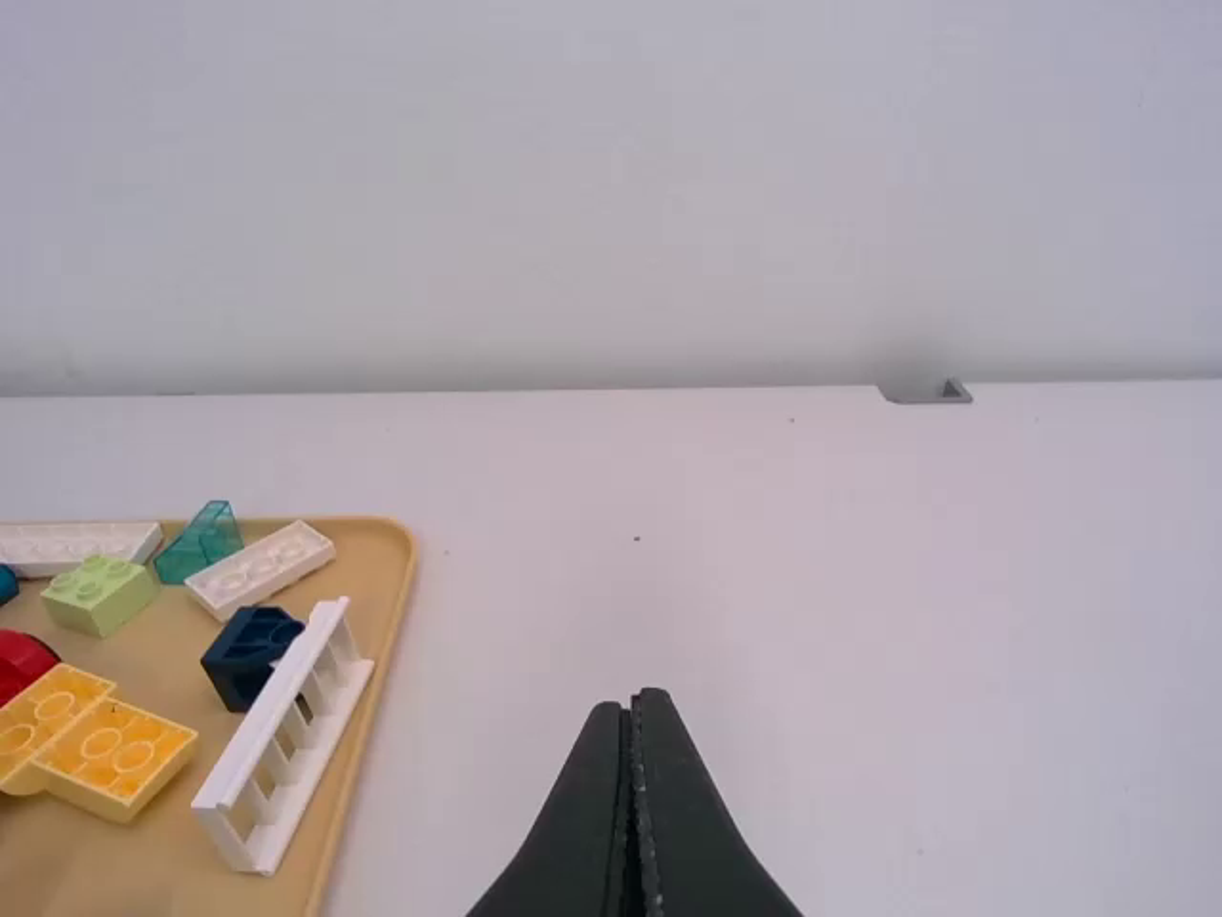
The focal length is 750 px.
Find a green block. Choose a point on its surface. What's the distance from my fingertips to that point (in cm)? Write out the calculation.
Where the fingertips would meet: at (631, 736), depth ≈ 9.5 cm
Green block: at (100, 597), depth ≈ 34.3 cm
Forward = object depth − fingertip depth = 34.3 − 9.5 = 24.8 cm
Right of the fingertips ≈ -24.6 cm
Down from the fingertips ≈ 2.7 cm
Straight-line distance = √(forward² + right² + down²) = √(24.8² + (-24.6)² + 2.7²) = 35.0 cm
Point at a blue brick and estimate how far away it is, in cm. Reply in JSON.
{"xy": [260, 631], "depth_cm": 30.9}
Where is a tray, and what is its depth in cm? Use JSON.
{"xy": [73, 864], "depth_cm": 26.0}
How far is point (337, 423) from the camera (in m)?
0.52
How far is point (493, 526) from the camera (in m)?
0.42
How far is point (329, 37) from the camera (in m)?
0.46
